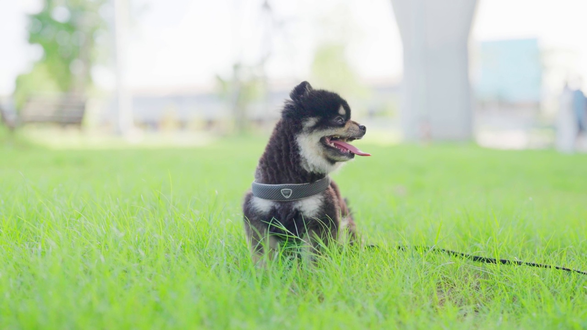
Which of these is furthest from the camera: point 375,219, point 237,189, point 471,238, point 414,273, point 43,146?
point 43,146

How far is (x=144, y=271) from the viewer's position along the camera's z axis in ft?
6.22

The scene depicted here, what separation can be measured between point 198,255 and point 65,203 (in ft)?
3.96

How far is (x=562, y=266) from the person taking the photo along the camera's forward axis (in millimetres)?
2312

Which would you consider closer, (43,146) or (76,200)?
(76,200)

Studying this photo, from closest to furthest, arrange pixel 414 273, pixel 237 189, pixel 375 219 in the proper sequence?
pixel 414 273, pixel 375 219, pixel 237 189

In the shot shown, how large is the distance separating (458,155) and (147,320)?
8.96 meters

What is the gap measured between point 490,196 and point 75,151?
25.0 ft

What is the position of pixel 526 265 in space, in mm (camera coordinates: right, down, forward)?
(1303, 563, 2262)

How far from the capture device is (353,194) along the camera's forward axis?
4387 millimetres

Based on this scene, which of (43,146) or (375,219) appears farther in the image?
(43,146)

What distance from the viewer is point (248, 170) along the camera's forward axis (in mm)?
6453

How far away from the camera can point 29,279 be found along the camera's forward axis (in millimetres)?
1826

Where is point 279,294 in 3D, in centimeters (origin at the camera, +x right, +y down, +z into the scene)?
(-6, 58, 180)

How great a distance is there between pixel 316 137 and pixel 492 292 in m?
1.25

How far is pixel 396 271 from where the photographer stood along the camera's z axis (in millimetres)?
2082

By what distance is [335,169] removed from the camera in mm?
2500

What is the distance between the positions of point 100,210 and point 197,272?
39.6 inches

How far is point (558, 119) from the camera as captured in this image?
42.1 ft

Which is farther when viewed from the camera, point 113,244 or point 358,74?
point 358,74

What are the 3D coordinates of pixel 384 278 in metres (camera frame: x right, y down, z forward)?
(0.45, 0.56, 1.98)

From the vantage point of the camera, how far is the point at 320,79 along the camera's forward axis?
31281 mm

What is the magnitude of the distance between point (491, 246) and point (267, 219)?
57.3 inches
